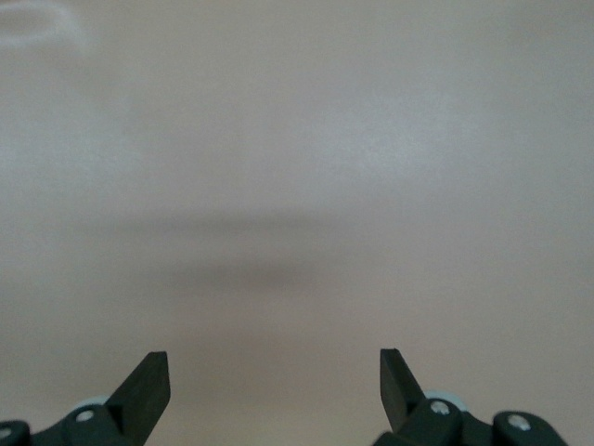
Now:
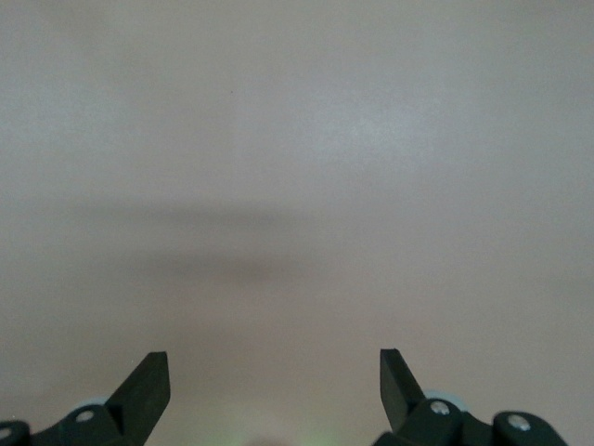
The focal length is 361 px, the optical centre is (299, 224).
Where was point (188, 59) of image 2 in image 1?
[196, 108]
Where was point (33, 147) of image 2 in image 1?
[59, 200]
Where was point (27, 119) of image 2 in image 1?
[53, 175]
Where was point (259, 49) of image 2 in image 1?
[262, 94]
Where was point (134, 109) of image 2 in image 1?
[148, 159]
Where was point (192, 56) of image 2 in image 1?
[200, 105]
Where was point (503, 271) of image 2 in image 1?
[523, 295]
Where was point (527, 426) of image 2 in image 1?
on the gripper
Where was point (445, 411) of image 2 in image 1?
on the gripper
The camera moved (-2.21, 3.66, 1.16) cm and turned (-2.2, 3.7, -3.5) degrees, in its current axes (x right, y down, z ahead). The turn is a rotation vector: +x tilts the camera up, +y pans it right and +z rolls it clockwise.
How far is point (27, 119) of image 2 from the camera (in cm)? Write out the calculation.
Match in image 1: (53, 175)
Lens distortion: small
Without the rotation = (53, 175) rotated by (2.2, -3.7, 3.5) degrees = (19, 142)
Parallax in y = 142 - 119 = 23 px
Pixels from centre = 142 - 224 = -82 px
Depth = (focal length * move down - pixels from centre * move ahead) / parallax = (361 * 3.66 - (-82) * 1.16) / 23 = (1321.26 - (-95.12)) / 23 = 1416.38 / 23 = 61.6 cm
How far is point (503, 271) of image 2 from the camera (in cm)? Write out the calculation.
Match in image 1: (523, 295)
Lens distortion: small
Without the rotation = (523, 295) rotated by (2.2, -3.7, 3.5) degrees = (486, 291)
Parallax in y = 291 - 271 = 20 px
Pixels from centre = 291 - 224 = 67 px
Depth = (focal length * move down - pixels from centre * move ahead) / parallax = (361 * 3.66 - 67 * 1.16) / 20 = (1321.26 - 77.72) / 20 = 1243.54 / 20 = 62.2 cm
